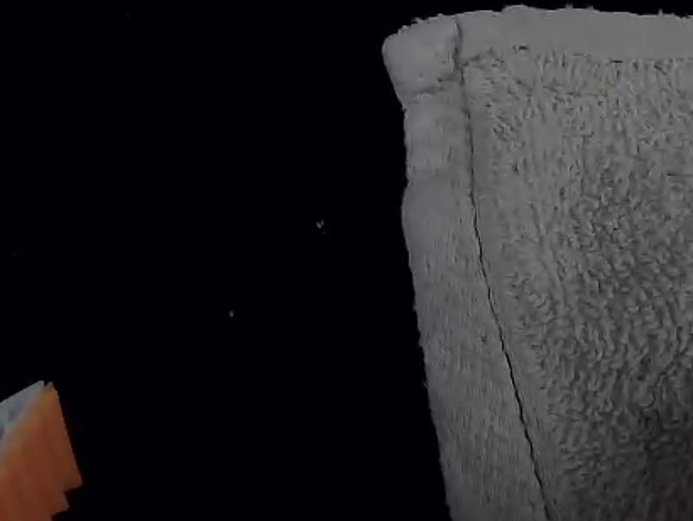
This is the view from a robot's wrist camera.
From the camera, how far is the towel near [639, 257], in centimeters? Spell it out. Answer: Fourteen centimetres
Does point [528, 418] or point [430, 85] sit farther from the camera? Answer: Point [430, 85]
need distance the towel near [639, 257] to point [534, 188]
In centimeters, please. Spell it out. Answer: Two centimetres
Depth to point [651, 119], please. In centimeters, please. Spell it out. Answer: Fifteen centimetres
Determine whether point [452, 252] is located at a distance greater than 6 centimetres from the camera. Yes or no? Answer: Yes
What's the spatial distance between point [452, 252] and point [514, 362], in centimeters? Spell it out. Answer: Two centimetres
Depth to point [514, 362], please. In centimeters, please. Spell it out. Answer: Thirteen centimetres
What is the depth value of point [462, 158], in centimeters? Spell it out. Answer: Fifteen centimetres
